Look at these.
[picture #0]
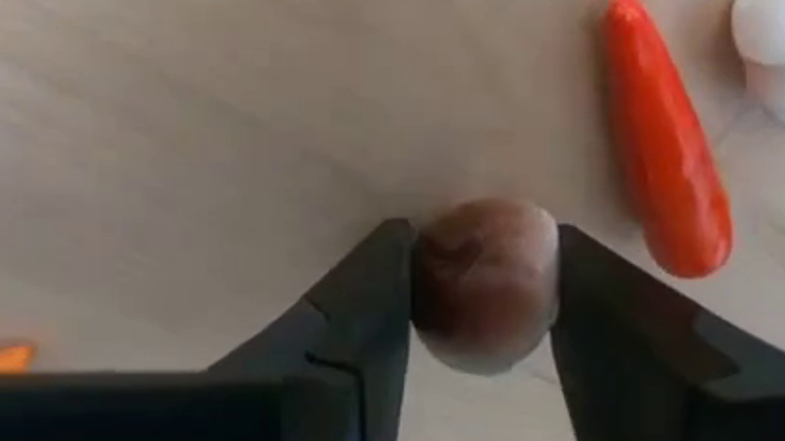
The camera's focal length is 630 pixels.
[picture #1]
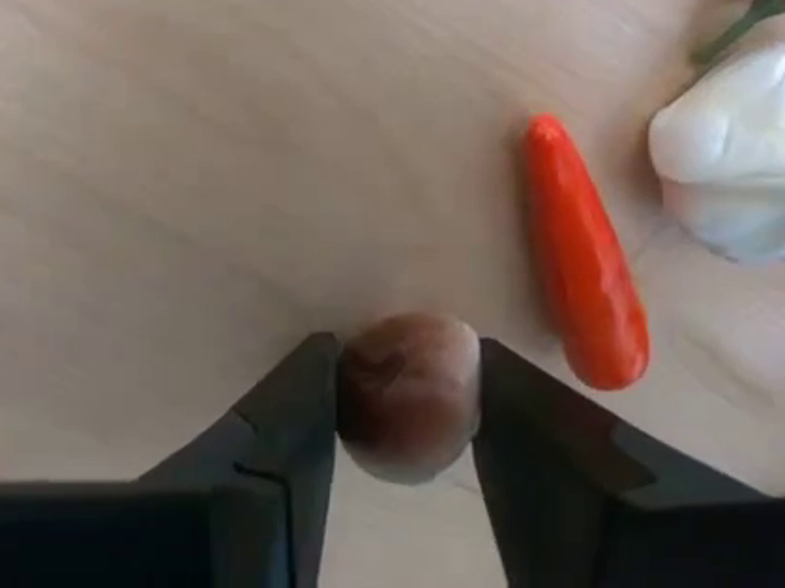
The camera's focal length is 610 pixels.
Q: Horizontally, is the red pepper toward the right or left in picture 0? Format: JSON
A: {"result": "right"}
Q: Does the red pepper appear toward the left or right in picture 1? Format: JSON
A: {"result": "right"}
